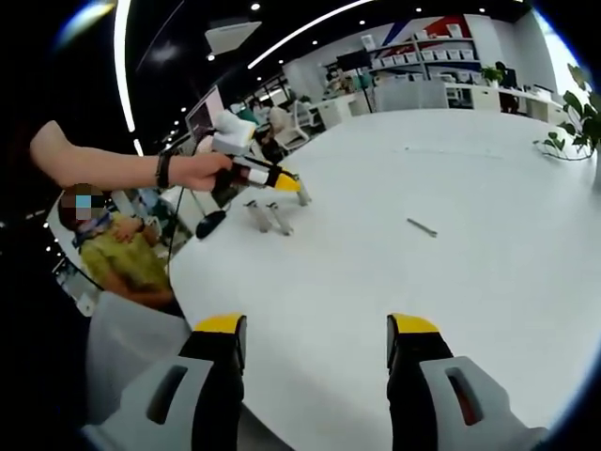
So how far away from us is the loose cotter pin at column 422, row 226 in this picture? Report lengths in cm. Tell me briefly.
About 24.1 centimetres.

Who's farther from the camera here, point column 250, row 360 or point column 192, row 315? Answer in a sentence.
That's point column 192, row 315.

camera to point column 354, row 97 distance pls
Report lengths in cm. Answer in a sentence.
Point column 354, row 97 sits about 318.4 centimetres away.

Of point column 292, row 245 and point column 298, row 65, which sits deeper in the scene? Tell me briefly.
Probably point column 298, row 65.

